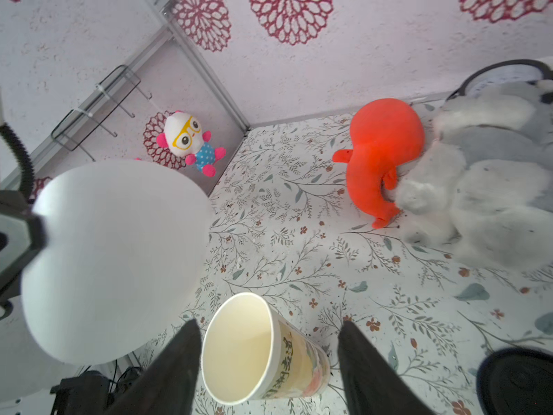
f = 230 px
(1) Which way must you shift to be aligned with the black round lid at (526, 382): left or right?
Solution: Right
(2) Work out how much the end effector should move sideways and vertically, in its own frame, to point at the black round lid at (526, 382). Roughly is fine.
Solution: Right by 24 cm; down by 15 cm
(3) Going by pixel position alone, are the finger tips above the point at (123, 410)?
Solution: Yes
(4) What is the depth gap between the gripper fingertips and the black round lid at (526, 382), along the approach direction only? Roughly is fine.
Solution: 7 cm
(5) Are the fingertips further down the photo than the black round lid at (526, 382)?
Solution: No
